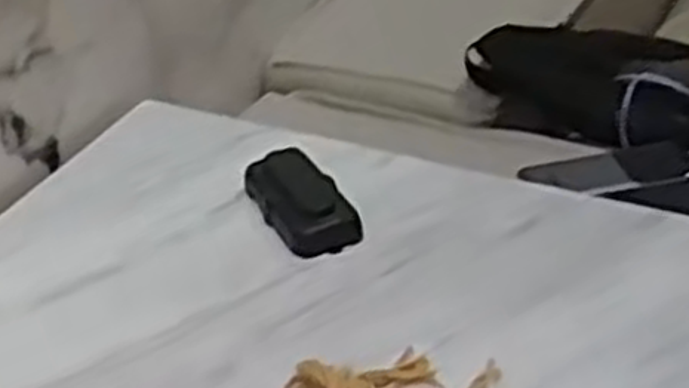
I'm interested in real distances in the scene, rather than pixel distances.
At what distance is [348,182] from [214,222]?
99 millimetres

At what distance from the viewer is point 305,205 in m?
0.743

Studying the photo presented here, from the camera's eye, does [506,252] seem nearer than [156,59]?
Yes

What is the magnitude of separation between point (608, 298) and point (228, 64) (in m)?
0.513

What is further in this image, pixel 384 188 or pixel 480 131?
pixel 480 131

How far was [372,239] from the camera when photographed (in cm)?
74.1

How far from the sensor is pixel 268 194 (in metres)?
0.771

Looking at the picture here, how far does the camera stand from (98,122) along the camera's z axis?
884 millimetres

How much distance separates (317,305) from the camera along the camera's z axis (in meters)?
0.694

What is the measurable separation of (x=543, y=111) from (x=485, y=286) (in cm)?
37.0

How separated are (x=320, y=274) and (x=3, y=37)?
287 millimetres

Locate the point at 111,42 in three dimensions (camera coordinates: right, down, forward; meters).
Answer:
(-0.184, -0.120, 0.879)

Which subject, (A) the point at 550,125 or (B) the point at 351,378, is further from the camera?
(A) the point at 550,125

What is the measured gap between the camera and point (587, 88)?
103.1 cm

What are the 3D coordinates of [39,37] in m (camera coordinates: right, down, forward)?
(-0.222, -0.114, 0.809)

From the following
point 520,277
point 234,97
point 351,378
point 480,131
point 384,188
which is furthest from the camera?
point 234,97

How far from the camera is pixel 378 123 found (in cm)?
102.4

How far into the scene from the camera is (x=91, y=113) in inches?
34.62

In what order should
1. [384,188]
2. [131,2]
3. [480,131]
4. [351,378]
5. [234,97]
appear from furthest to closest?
[234,97] → [480,131] → [131,2] → [384,188] → [351,378]

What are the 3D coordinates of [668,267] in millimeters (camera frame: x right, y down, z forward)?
(196, 44, 684)

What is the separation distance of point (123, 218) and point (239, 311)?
0.135 meters

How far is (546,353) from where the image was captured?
646 millimetres

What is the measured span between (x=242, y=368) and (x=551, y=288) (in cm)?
19.6
